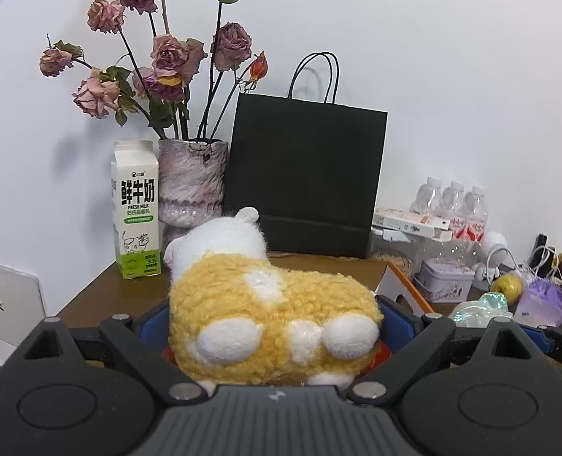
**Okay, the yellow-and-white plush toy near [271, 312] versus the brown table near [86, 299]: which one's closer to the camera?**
yellow-and-white plush toy

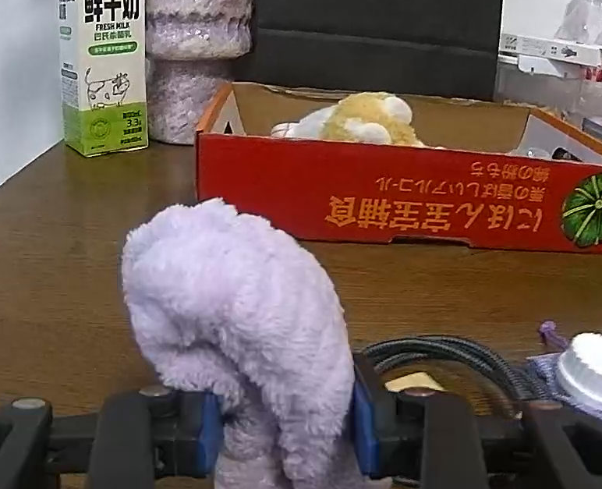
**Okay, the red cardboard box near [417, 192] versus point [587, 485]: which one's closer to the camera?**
point [587, 485]

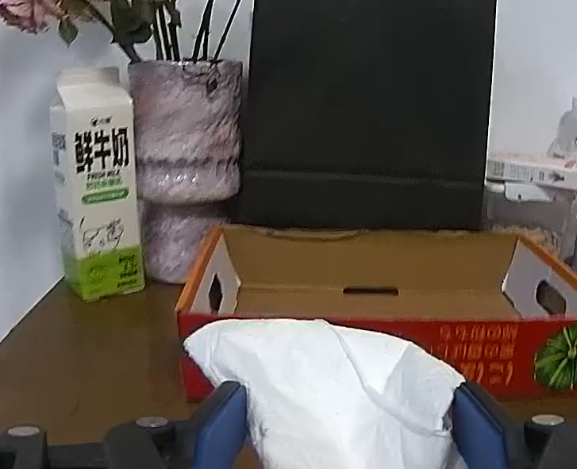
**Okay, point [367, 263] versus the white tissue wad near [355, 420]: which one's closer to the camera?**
white tissue wad near [355, 420]

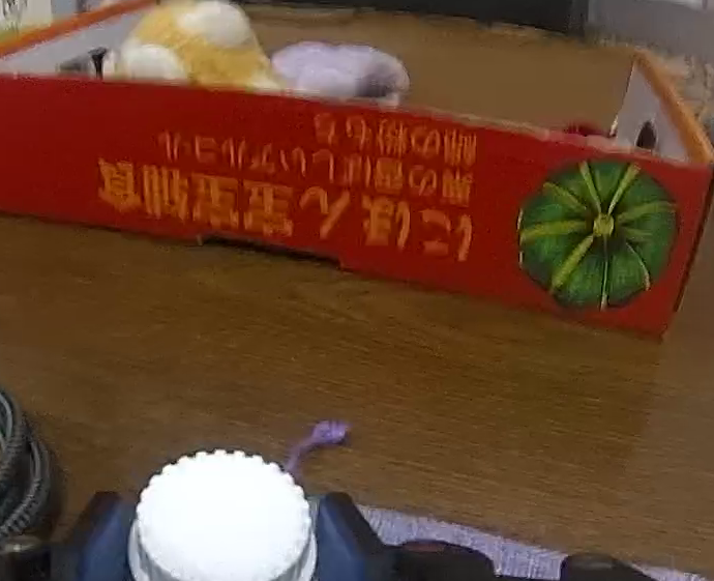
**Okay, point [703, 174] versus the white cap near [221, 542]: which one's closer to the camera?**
white cap near [221, 542]

